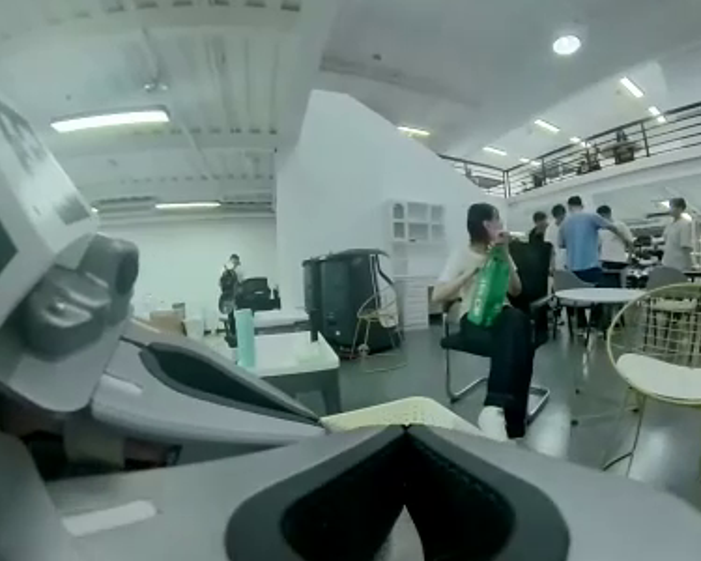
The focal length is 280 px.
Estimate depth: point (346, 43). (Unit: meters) approximately 4.582 meters
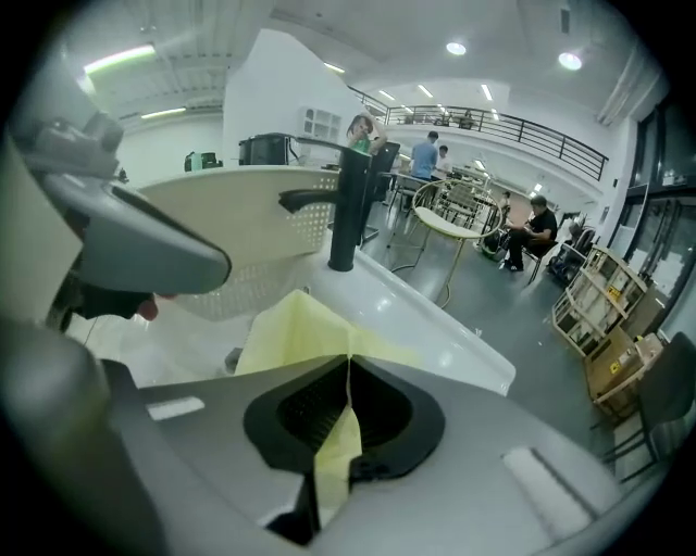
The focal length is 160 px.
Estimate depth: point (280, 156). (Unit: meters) approximately 1.979 meters
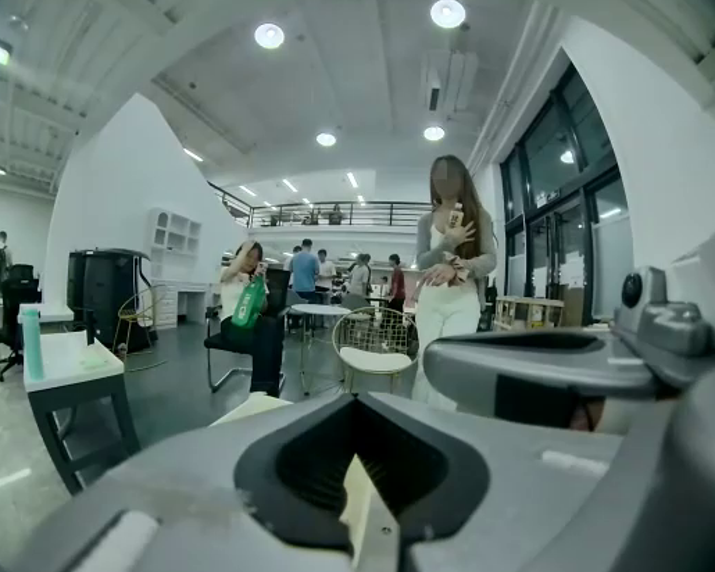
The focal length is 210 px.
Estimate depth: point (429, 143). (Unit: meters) approximately 4.988 meters
